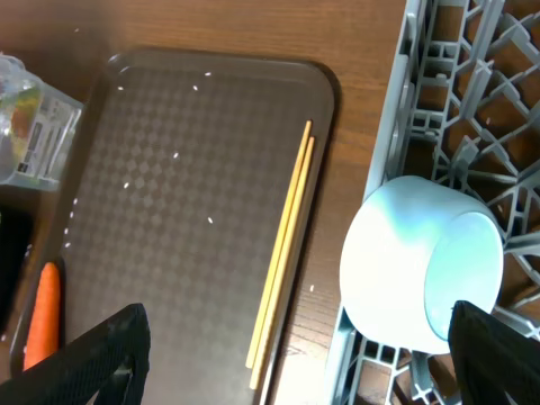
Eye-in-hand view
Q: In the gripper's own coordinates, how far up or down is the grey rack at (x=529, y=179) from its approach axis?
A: It's 1.3 inches down.
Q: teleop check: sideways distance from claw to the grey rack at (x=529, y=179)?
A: Probably 7.0 inches right.
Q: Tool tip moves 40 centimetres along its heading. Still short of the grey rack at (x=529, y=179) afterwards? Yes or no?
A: No.
